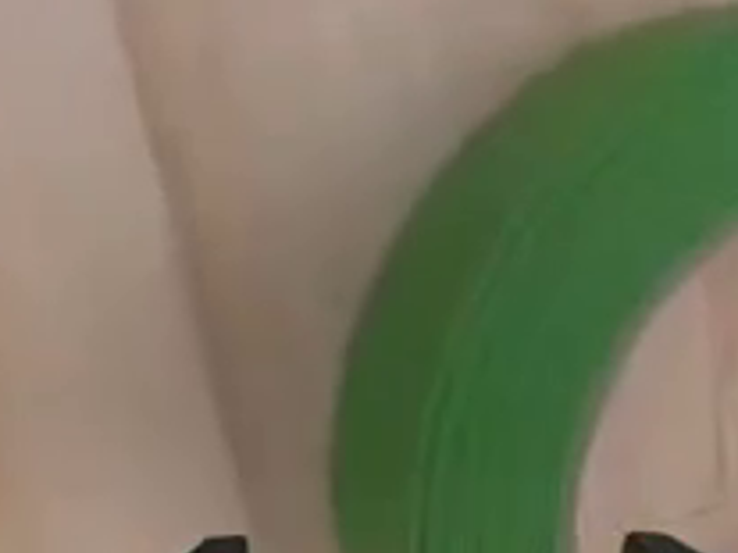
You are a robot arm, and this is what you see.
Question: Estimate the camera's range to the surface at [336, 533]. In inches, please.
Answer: 5.7 inches

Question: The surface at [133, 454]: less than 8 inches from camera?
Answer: Yes

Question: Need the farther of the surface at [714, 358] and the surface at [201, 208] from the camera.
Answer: The surface at [714, 358]

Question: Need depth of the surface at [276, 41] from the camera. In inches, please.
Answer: 5.3 inches

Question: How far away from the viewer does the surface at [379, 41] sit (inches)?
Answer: 5.5 inches

